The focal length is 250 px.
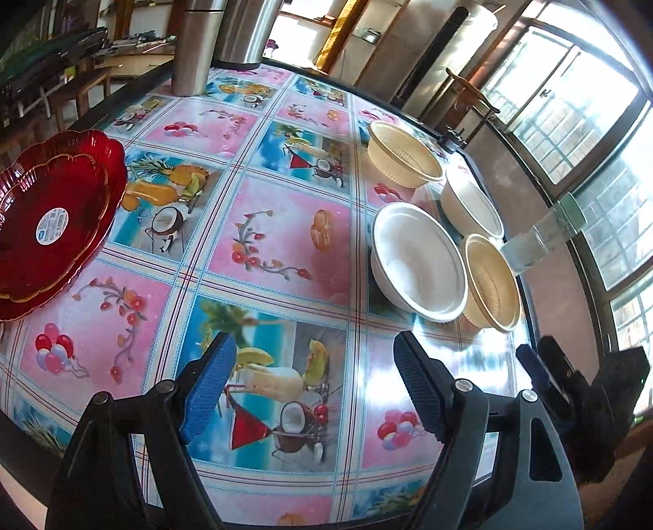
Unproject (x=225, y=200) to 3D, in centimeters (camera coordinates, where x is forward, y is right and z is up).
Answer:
(23.2, -8.6, 6.6)

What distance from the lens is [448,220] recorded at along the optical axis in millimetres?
378

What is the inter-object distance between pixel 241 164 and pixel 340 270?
0.16 m

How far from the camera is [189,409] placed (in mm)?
64

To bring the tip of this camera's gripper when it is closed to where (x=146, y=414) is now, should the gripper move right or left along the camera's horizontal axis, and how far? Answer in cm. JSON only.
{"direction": "left", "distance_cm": 5.2}

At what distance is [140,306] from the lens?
0.16m

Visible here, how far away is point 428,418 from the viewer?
68 millimetres

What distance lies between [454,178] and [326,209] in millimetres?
276

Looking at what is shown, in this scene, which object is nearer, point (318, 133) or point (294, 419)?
point (294, 419)

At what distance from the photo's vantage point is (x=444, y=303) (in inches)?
9.28

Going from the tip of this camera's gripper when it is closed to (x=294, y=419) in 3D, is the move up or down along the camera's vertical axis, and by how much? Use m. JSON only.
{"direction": "down", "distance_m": 0.077}

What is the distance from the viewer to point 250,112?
1.076ft

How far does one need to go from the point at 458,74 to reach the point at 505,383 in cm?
219.1

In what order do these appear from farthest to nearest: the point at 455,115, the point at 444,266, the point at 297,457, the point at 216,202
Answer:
the point at 455,115
the point at 444,266
the point at 216,202
the point at 297,457

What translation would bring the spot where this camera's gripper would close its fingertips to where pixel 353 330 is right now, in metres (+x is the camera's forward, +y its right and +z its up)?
(0.084, 0.035, -0.020)

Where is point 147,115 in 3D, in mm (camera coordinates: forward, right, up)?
(253, -238, 219)

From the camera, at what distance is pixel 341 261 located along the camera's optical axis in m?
0.25

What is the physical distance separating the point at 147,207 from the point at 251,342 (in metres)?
0.16

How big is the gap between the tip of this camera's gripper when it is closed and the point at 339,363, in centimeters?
8.1

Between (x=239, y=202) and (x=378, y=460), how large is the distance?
0.896 feet

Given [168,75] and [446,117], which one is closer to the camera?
[168,75]

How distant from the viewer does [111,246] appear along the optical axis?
16.5cm

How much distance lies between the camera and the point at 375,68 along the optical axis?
166.2cm

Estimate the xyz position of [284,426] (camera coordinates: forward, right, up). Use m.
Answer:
(0.155, -0.021, -0.115)

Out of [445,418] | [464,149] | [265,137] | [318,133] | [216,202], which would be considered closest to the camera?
[445,418]

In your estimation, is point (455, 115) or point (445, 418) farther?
point (455, 115)

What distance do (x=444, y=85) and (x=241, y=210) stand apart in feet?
5.97
